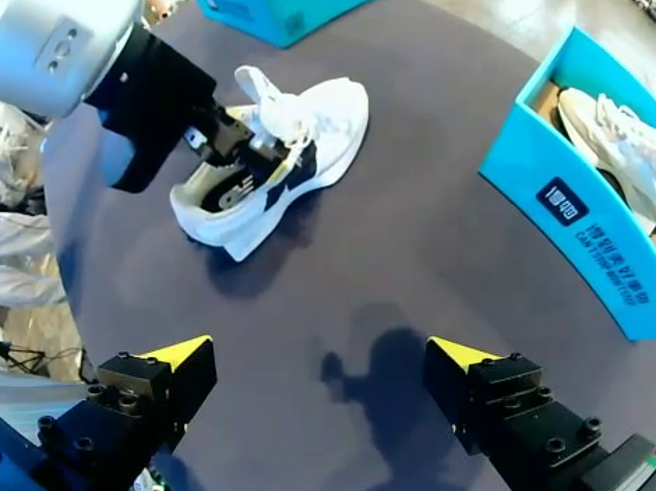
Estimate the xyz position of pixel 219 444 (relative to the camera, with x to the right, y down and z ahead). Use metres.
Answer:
(-0.139, 0.263, 0.302)

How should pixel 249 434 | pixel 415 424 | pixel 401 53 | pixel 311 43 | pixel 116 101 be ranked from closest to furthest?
pixel 116 101
pixel 415 424
pixel 249 434
pixel 401 53
pixel 311 43

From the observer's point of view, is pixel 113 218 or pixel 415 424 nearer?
pixel 415 424

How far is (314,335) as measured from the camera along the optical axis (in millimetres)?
326

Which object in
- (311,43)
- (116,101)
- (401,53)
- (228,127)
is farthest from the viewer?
(311,43)

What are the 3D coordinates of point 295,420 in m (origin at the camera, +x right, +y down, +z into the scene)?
(-0.037, 0.207, 0.301)

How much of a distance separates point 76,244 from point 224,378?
418mm

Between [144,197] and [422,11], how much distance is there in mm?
657

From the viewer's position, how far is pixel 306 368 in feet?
1.039

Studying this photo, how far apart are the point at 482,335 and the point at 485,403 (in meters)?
0.269

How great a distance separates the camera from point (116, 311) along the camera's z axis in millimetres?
373

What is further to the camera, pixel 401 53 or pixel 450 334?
pixel 401 53

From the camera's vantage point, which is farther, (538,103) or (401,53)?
(401,53)

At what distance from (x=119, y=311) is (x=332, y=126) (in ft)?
1.378

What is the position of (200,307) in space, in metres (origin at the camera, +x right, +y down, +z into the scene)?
(-0.167, 0.083, 0.354)

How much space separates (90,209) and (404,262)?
0.578 meters

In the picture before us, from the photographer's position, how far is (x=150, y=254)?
0.388 m

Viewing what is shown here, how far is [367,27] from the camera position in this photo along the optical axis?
0.451 m

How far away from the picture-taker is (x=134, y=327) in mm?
361

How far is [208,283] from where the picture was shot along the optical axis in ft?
1.184

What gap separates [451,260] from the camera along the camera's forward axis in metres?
0.324

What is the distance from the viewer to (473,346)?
294 mm

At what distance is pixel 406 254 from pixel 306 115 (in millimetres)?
194
